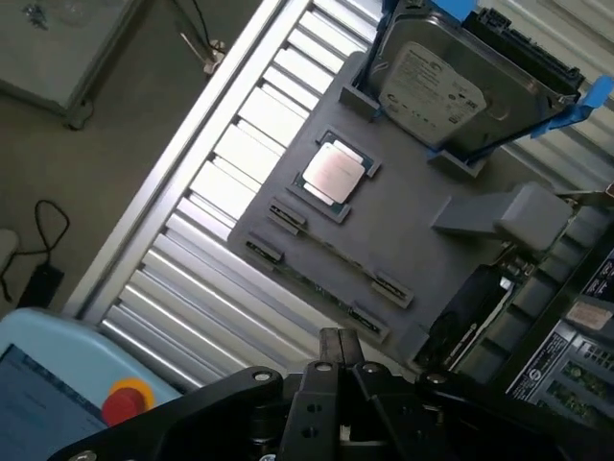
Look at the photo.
Report the depth value at the spot at (596, 321). Roughly is fine.
=> Its depth is about 11 inches.
Based on this photo, what's the distance between the grey holder near (413, 241) and the spot at (596, 321)? Roughly is fine.
=> The distance is about 6 inches.
Which of the spot at (551, 145) or the spot at (43, 35) is the shorter distance from the camera?
=> It looks like the spot at (551, 145) is nearer.
Guess how far the grey holder near (413, 241) is from the lens. Roughly is fine.
=> The camera is 13 inches from the grey holder near (413, 241).
Would you say the ram near (316, 284) sits under 6 inches away from the camera?
=> no
Do you think the spot at (82, 351) or the spot at (95, 148) is closer to the camera?
=> The spot at (82, 351), by the look of it.
